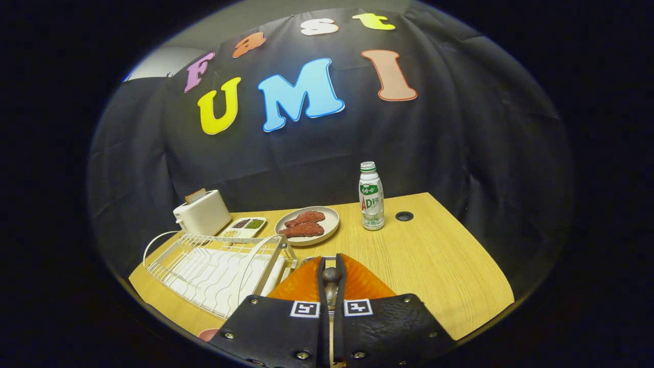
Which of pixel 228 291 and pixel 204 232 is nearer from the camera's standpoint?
pixel 228 291

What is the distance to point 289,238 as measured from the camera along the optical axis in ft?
1.44

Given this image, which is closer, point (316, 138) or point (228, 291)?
point (228, 291)

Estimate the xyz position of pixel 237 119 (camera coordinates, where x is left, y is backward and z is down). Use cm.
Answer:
(40.8, -57.8, -35.4)

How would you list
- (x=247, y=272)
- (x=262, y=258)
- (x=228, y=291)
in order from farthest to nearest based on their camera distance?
(x=262, y=258) > (x=247, y=272) > (x=228, y=291)

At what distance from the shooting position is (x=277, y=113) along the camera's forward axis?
21.99 inches

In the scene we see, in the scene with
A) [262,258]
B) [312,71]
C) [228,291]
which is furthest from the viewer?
[312,71]

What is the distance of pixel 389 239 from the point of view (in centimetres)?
36.8

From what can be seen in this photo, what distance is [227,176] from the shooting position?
2.164 feet

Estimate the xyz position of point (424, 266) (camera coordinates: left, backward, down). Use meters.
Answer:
(-0.177, -0.255, 0.166)

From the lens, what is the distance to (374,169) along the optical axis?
0.37 metres

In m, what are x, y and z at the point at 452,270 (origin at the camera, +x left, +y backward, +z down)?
(-0.224, -0.213, 0.170)

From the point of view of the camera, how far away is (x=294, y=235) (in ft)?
1.44

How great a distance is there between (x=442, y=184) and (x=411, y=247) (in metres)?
0.42

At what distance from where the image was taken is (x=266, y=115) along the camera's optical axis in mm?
566

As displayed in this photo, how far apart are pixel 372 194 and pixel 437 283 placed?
264 mm

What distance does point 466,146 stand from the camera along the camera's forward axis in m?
0.51

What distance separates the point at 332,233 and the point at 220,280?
0.32 metres

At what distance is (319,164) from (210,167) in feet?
1.81

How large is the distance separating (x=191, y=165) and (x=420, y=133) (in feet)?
3.59

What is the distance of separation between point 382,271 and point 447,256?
140 millimetres

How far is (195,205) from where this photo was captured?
429mm

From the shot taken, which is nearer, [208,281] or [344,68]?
[208,281]
